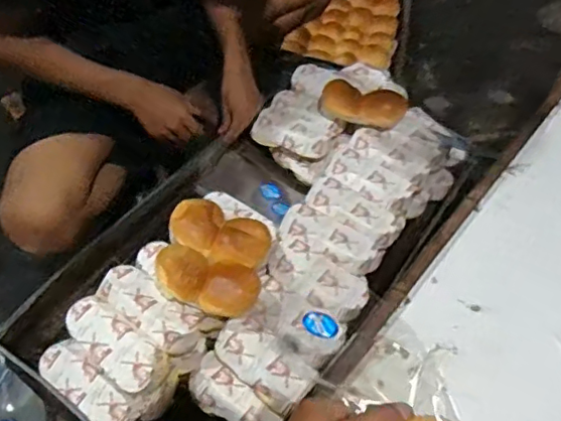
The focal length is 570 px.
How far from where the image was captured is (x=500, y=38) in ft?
5.890

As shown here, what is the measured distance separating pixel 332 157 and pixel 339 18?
72.9 centimetres

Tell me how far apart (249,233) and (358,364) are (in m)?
0.205

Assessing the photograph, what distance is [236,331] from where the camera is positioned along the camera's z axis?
712mm

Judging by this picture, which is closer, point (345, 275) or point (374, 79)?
point (345, 275)

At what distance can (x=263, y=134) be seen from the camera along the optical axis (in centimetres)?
99.7

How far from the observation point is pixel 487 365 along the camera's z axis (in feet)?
2.385

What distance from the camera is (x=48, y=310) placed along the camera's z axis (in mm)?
769

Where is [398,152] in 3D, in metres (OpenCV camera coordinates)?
(0.190, -0.097, 0.980)

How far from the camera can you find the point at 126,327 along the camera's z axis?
68.0 centimetres

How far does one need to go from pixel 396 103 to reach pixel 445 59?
0.748 m

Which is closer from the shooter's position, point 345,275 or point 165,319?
point 165,319

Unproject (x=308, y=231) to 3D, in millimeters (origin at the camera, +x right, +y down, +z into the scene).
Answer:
(37, 28, 833)

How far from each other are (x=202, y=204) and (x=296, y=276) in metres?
0.158

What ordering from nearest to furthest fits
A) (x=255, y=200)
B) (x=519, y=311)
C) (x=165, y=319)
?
1. (x=165, y=319)
2. (x=519, y=311)
3. (x=255, y=200)

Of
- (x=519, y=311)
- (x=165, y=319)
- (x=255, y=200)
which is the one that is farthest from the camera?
(x=255, y=200)

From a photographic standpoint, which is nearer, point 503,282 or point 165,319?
point 165,319

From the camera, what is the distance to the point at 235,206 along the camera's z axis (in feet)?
2.931

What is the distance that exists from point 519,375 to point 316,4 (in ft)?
2.514

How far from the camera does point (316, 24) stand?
4.929ft

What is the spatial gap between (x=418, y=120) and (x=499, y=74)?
0.712 meters

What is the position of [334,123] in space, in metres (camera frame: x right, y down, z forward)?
(0.092, -0.155, 1.029)

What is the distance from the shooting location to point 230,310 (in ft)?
2.353
